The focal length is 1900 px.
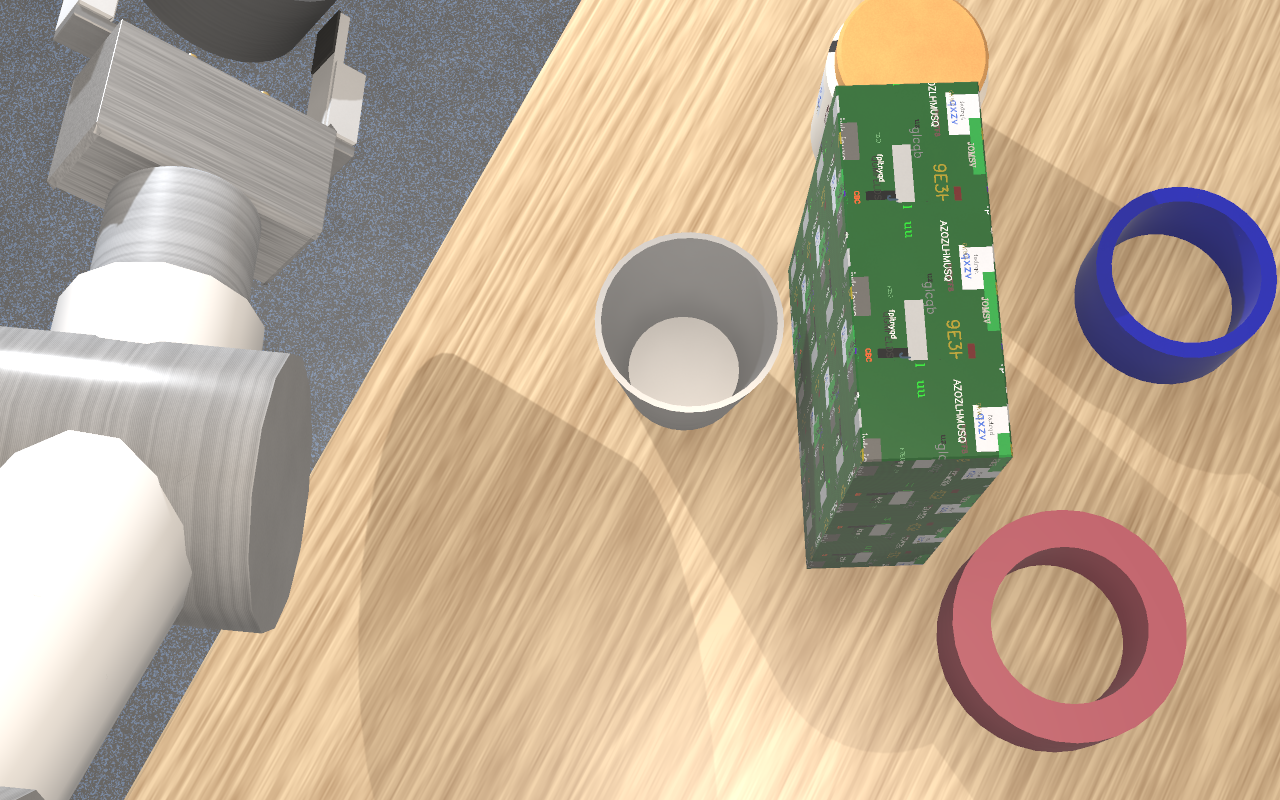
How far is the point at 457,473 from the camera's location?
0.978m

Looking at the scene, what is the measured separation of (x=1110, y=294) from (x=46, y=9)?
136.8 cm

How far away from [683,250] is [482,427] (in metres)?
0.145

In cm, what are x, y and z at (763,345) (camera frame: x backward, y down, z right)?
(-93.8, -2.7, 6.1)

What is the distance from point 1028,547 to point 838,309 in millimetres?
193

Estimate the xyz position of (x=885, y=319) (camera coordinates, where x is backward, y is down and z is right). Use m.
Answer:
(-0.760, -0.032, 0.098)

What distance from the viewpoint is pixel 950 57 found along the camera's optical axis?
3.043 feet

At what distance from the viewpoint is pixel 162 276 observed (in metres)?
0.696

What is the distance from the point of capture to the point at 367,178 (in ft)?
6.301

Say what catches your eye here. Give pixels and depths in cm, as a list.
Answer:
- cup (688, 327): 99.7 cm

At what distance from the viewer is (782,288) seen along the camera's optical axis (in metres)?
1.007

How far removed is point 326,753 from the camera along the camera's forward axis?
939 millimetres

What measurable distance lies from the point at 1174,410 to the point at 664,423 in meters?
0.268

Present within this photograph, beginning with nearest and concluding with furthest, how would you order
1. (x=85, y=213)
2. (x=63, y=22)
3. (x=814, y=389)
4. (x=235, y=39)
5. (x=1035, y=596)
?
(x=63, y=22)
(x=235, y=39)
(x=814, y=389)
(x=1035, y=596)
(x=85, y=213)

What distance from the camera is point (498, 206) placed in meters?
1.018

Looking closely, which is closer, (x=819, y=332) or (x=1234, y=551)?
(x=819, y=332)

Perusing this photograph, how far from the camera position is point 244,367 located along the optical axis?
0.665 metres

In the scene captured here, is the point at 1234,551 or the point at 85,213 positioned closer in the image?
the point at 1234,551
